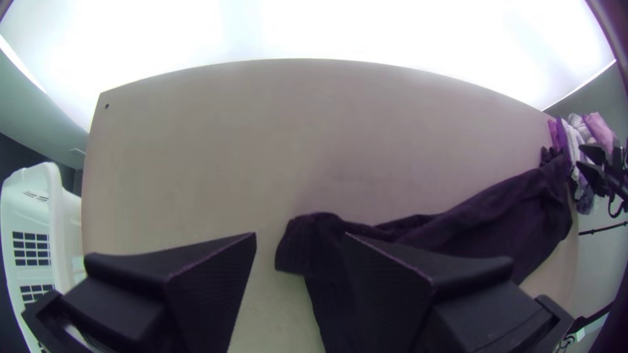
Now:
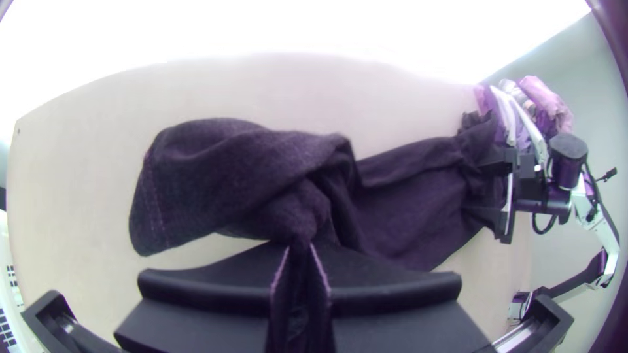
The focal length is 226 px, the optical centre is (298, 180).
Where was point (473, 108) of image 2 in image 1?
[547, 139]
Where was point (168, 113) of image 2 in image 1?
[331, 119]
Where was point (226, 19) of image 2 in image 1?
[364, 30]
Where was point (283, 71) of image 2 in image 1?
[426, 95]
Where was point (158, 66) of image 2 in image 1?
[309, 65]
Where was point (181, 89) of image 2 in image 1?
[341, 96]
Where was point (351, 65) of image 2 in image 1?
[470, 96]
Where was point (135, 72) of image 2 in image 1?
[282, 66]
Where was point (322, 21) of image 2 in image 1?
[441, 46]
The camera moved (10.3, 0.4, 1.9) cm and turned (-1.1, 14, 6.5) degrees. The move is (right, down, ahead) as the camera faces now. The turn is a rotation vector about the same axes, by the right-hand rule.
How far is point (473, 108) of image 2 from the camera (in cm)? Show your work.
Match in image 1: (547, 139)
Lens distortion: too large to triangulate
Estimated depth ~ 41.3 cm
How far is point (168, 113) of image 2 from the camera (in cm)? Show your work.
Match in image 1: (331, 119)
Lens distortion: too large to triangulate
Estimated depth ~ 19.2 cm
